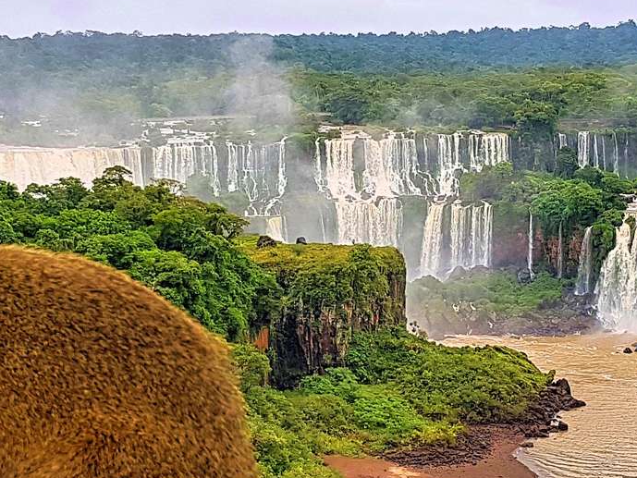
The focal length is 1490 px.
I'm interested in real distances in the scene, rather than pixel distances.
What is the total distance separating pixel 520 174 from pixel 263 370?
2820 centimetres

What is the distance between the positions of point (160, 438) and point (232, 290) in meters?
35.7

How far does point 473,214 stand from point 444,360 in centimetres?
1627

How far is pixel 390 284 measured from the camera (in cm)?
4761

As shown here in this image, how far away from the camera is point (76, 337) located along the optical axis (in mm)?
2343

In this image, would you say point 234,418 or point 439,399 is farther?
point 439,399

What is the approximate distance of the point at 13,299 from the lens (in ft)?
7.91

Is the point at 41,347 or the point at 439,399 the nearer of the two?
the point at 41,347

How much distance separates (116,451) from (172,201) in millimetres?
37490

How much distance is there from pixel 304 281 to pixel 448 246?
18.1 meters

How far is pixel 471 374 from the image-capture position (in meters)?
43.5

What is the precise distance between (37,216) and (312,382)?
35.7ft

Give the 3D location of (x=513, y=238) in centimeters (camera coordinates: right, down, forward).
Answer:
(772, -2, 5925)

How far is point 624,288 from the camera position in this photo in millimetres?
56178

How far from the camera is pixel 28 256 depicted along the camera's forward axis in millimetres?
2530

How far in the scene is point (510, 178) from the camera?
204ft

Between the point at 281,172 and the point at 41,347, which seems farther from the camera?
the point at 281,172

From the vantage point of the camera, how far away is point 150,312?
7.87 feet

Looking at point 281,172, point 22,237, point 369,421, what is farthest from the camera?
point 281,172

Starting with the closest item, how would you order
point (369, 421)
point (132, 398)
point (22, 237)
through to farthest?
point (132, 398)
point (22, 237)
point (369, 421)

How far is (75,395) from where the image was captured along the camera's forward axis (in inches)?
90.9

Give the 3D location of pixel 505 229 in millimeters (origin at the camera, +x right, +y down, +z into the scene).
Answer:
(7430, -351, 59579)

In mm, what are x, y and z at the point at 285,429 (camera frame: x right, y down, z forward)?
(-844, 4829, 37615)
